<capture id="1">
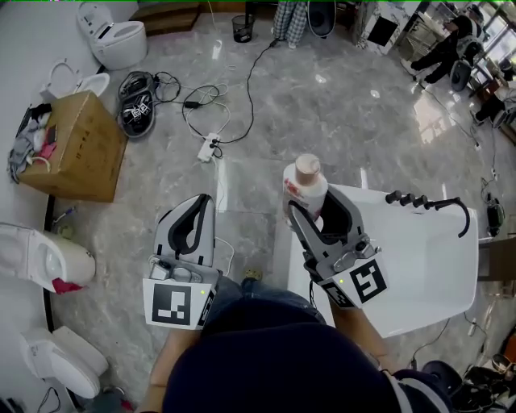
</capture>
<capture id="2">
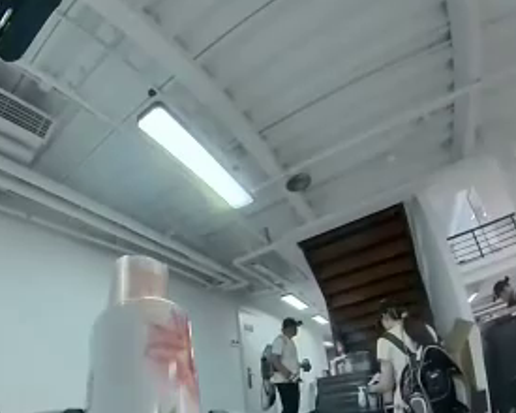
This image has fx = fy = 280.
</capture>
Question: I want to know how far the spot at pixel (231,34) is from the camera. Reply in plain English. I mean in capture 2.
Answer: Estimated at 165 centimetres.

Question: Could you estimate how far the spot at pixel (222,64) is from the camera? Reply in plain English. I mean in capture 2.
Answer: That's 180 centimetres.

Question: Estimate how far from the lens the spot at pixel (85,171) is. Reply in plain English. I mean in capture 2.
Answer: The spot at pixel (85,171) sits about 210 centimetres away.

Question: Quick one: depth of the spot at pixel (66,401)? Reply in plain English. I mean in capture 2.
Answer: Estimated at 142 centimetres.

